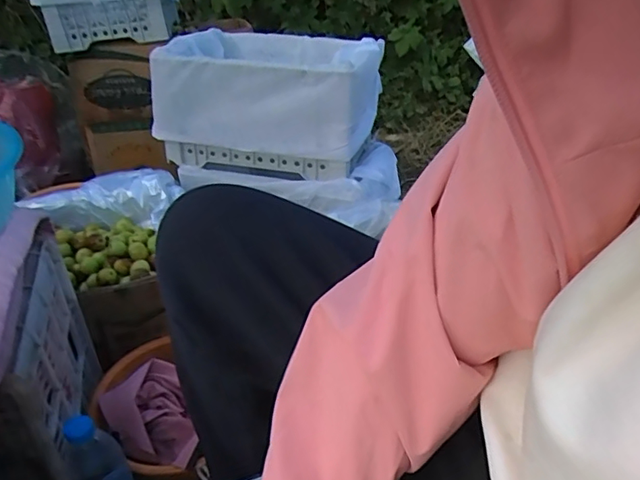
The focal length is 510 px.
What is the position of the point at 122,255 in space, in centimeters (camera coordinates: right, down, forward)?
(-36.7, 2.8, 95.1)

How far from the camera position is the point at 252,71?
3.273 ft

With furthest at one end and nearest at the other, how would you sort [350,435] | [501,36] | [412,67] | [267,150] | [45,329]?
1. [412,67]
2. [267,150]
3. [45,329]
4. [350,435]
5. [501,36]

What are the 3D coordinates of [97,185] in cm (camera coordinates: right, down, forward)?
(-47.8, -11.7, 110.1)

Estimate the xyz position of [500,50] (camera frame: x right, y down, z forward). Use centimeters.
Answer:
(5.8, -6.0, 16.3)

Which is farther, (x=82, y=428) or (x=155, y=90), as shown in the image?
(x=155, y=90)

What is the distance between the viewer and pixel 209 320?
443mm

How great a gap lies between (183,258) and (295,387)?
17.2 centimetres

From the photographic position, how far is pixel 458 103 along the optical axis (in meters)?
2.115

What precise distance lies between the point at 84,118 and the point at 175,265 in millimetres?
1222

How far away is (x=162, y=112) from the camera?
1080 millimetres

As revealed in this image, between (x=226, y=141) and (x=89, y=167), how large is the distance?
79.1cm

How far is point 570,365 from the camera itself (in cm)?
20.6

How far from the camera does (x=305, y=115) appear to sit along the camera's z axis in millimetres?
1032

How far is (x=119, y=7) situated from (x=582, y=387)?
4.638 ft

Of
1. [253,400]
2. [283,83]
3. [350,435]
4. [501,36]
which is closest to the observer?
[501,36]

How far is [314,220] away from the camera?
500 mm

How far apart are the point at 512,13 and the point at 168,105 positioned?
1.020 m

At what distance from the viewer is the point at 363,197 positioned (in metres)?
1.065

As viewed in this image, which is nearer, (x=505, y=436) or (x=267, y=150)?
(x=505, y=436)

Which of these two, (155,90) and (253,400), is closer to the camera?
(253,400)

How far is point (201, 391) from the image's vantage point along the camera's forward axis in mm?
543

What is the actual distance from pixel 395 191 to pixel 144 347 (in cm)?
60.6
